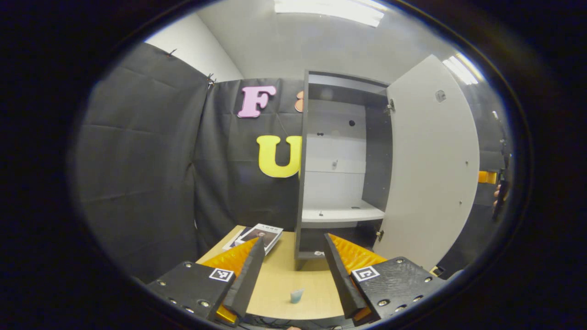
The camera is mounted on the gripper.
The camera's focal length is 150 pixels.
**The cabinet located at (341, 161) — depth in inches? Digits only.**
28.2

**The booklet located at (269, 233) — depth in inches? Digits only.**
26.5

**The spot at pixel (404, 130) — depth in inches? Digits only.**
14.8

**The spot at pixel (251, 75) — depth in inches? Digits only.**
80.7

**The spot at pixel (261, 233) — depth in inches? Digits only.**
26.5

